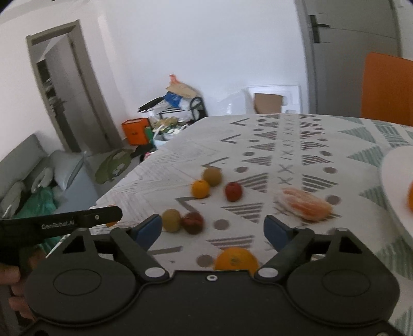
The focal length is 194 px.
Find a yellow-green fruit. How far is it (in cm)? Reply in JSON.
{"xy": [171, 220], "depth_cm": 21.2}
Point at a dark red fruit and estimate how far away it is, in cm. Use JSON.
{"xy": [192, 222], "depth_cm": 20.7}
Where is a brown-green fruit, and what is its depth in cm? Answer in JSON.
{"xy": [212, 176], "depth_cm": 26.4}
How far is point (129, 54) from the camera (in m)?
1.842
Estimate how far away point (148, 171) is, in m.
0.349
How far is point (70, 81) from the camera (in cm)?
201.7
